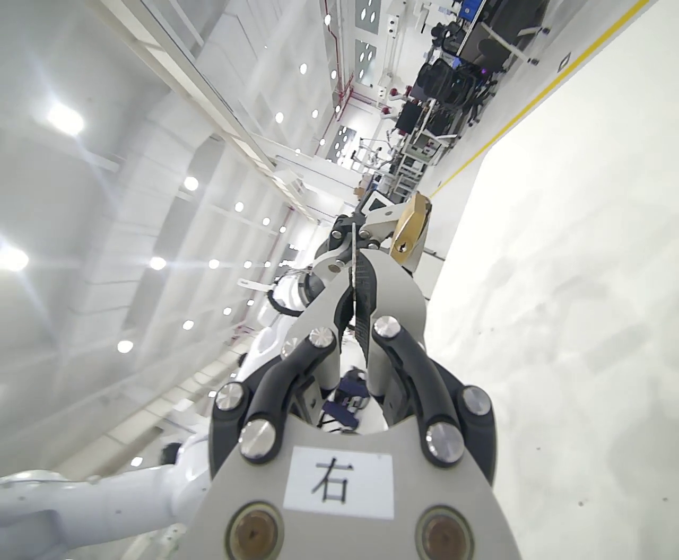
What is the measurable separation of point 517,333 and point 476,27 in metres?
3.88

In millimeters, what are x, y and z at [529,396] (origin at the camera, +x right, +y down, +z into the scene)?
(154, 108, 202)

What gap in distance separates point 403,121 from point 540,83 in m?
3.15

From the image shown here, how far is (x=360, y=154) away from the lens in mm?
6320

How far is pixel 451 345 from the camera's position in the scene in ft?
1.18

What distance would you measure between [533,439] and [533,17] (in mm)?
3522

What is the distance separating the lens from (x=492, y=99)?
344.7 cm

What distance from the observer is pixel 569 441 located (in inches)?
6.07

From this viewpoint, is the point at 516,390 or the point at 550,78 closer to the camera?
the point at 516,390

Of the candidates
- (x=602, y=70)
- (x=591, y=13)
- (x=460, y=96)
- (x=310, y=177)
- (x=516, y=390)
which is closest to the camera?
(x=516, y=390)

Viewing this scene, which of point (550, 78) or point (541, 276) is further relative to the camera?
point (550, 78)

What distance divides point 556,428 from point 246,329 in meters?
6.91

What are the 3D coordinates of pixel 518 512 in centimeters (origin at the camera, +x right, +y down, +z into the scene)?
(12.6, 17.8, 16.5)

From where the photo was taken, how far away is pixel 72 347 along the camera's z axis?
289.5 centimetres

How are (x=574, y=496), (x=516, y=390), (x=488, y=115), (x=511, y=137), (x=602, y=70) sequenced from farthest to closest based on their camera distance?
(x=488, y=115)
(x=511, y=137)
(x=602, y=70)
(x=516, y=390)
(x=574, y=496)

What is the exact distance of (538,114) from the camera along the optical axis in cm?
35.9

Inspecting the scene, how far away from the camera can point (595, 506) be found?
0.396 feet

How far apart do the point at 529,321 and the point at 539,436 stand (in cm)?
9.9

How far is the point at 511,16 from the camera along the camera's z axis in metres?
2.19

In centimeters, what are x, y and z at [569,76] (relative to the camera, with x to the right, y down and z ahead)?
(157.3, -132.7, 161.8)

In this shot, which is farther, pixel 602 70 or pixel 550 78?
pixel 550 78

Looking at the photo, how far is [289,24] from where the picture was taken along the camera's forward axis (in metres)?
3.78

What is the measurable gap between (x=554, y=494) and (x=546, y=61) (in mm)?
3253
